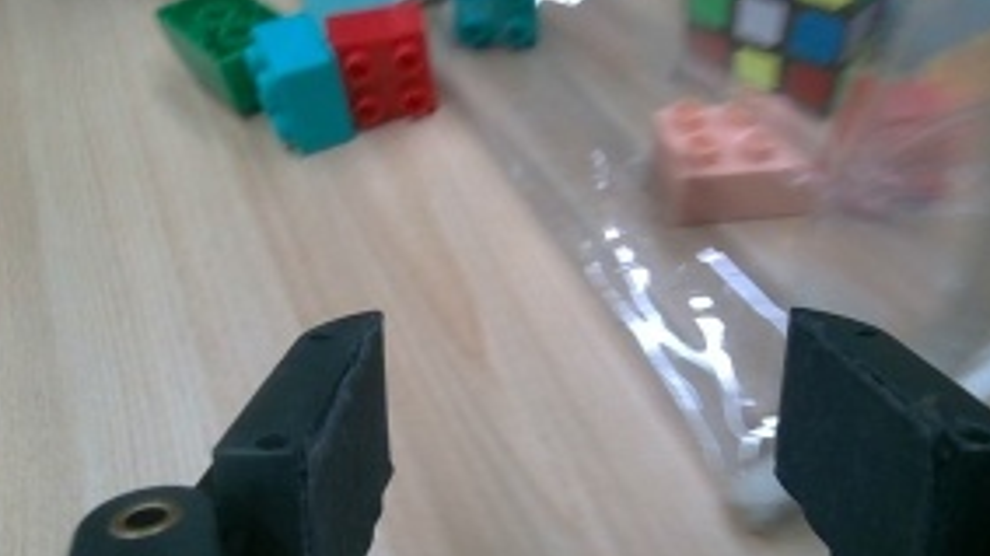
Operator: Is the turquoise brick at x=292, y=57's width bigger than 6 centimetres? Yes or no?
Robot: no
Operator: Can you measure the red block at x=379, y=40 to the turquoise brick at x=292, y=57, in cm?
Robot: 2.7 centimetres
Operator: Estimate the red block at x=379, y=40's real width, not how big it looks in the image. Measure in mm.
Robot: 27 millimetres
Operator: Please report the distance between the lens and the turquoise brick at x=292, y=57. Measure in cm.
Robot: 23.2 centimetres
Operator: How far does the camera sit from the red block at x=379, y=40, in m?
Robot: 0.237 metres
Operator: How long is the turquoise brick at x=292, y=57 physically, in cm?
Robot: 4.2 centimetres
